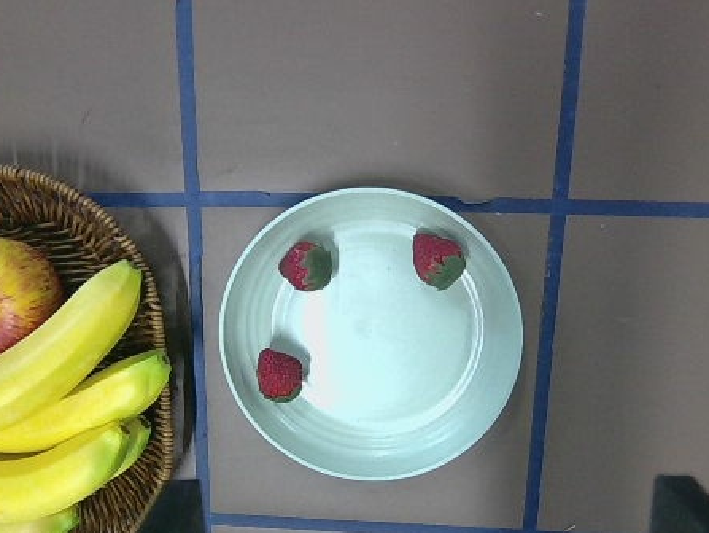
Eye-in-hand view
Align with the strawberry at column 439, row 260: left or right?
right
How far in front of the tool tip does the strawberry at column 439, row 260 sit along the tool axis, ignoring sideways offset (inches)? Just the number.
11.8
